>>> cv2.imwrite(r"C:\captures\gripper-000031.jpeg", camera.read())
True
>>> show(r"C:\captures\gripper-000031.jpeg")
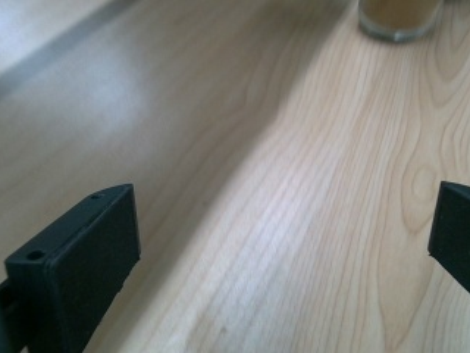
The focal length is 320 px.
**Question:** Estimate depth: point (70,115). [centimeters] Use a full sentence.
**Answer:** Point (70,115) appears at a camera distance of 19.6 cm.

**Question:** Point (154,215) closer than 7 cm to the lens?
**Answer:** No

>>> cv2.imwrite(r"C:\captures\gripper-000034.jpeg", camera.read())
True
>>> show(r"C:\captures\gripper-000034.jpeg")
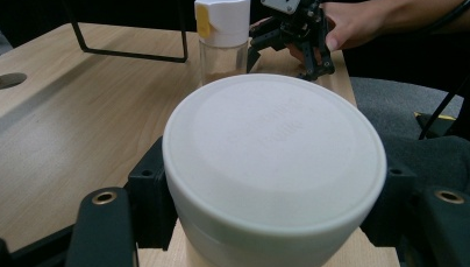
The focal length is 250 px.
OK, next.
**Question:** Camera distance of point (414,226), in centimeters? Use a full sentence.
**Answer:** Looking through the camera, point (414,226) is about 6.8 cm away.

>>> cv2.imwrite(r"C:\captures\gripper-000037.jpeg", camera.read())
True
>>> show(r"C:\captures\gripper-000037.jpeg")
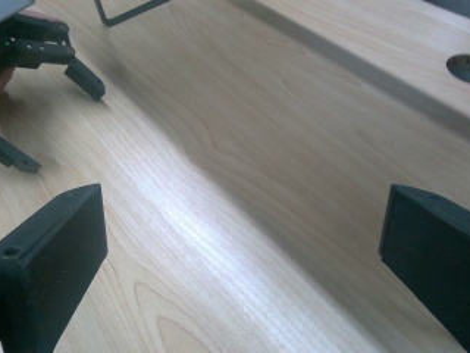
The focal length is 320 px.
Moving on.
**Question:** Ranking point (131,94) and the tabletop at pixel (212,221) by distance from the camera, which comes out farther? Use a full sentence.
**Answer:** For point (131,94) versus the tabletop at pixel (212,221), the deeper object is point (131,94).

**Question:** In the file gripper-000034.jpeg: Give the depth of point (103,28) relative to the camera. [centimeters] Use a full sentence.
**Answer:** The distance between the lens and point (103,28) is 49.9 cm.

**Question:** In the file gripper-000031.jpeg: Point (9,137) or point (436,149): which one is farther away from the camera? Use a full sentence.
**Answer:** Depth comparison of point (9,137) and point (436,149): the farther is point (9,137).

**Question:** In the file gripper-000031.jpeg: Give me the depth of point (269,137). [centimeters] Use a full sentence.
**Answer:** Point (269,137) is at a depth of 17.5 cm.

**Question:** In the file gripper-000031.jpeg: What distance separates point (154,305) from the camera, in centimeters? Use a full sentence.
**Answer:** Point (154,305) sits 12.9 cm from the camera.

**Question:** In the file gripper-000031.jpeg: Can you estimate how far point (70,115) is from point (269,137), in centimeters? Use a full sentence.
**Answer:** The segment joining point (269,137) and point (70,115) has a length of 12.0 cm.

